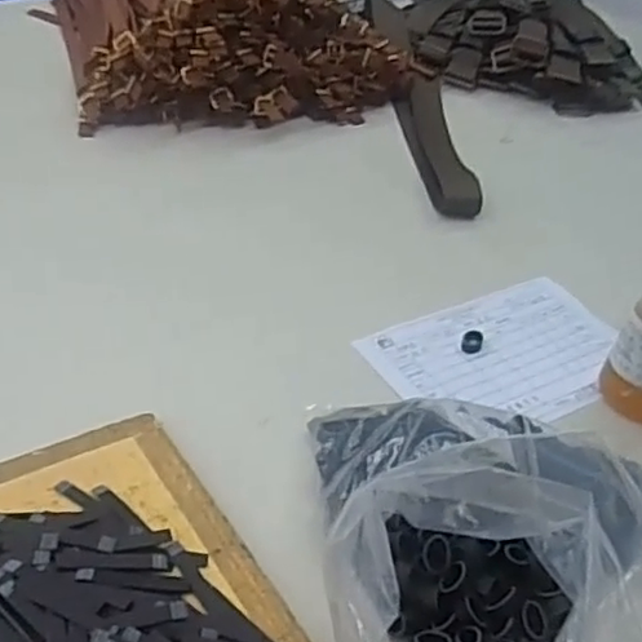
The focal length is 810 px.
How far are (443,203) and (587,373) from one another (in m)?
0.24

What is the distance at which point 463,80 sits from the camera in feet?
3.42

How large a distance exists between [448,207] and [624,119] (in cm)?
35.9

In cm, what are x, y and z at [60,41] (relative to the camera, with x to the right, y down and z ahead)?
(-33.5, -35.5, 105.9)

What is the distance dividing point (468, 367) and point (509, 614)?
238mm

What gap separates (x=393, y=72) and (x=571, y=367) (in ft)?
1.59

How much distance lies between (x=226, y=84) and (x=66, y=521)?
576mm

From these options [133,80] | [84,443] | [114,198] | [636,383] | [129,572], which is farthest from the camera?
[133,80]

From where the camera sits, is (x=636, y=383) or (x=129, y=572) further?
(x=636, y=383)

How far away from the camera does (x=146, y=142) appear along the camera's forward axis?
2.869 feet

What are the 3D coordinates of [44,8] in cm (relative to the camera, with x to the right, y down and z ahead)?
(-37.6, -42.2, 112.6)

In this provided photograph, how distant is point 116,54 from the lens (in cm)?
90.1

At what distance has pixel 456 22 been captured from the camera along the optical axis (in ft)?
3.56

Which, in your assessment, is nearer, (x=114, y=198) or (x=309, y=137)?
(x=114, y=198)

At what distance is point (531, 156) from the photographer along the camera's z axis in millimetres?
904

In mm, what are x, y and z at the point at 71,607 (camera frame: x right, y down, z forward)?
(-131, 150, 413)

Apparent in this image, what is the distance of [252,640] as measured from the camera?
16.48 inches

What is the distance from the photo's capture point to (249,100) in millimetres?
914

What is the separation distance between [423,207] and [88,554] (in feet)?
1.69

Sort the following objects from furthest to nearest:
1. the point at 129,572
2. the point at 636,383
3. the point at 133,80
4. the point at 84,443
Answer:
1. the point at 133,80
2. the point at 636,383
3. the point at 84,443
4. the point at 129,572

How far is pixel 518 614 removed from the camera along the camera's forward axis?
0.44 meters

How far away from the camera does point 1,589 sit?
1.362ft
